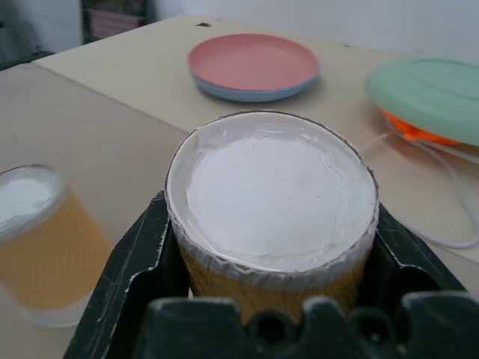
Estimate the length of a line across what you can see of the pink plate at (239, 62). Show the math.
Physical size ≈ 19.3 cm
Endpoints: (188, 62), (317, 62)
Size in the image = 317 - 188 = 129 px
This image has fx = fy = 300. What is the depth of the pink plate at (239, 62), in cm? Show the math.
Distance = focal length · physical size / size in the image = 300 · 19.3 / 129 = 44.9 cm
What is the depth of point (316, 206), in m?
0.065
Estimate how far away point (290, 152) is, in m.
0.074
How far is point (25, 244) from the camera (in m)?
0.150
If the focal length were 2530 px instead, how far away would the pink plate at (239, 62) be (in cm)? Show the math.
Distance = focal length · physical size / size in the image = 2530 · 19.3 / 129 = 378.5 cm
